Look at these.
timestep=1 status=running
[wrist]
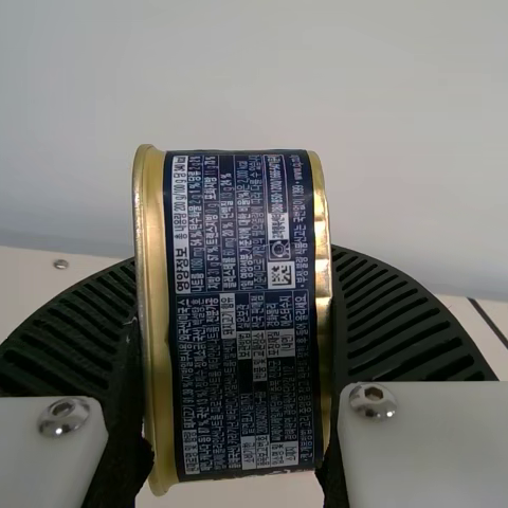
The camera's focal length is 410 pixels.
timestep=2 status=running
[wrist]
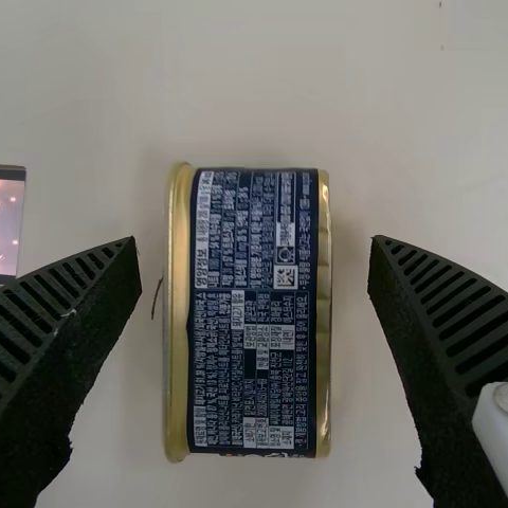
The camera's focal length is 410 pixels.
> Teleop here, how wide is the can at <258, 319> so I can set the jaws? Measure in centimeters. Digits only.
5.3
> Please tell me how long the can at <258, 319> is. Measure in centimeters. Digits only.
9.3
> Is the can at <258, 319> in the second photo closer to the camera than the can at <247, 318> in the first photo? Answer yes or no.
no
